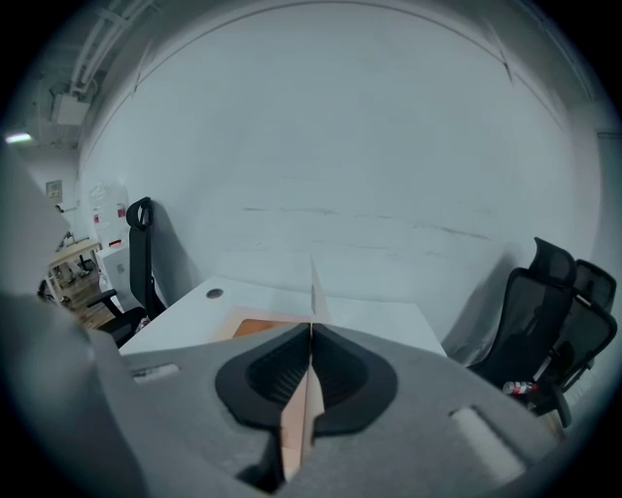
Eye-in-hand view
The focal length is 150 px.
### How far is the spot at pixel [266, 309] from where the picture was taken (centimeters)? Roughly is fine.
48

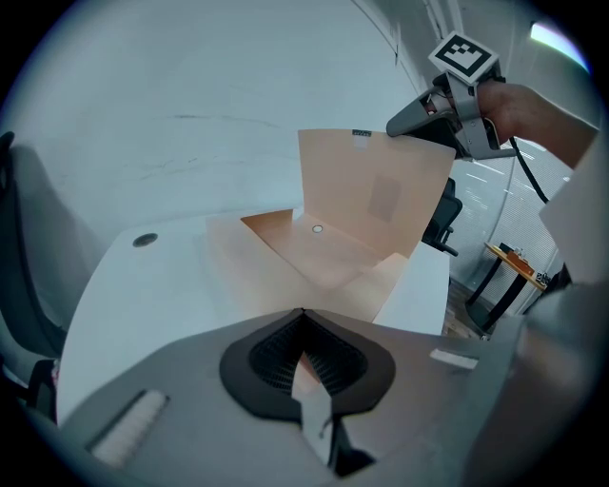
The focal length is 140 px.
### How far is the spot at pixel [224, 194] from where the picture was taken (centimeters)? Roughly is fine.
45

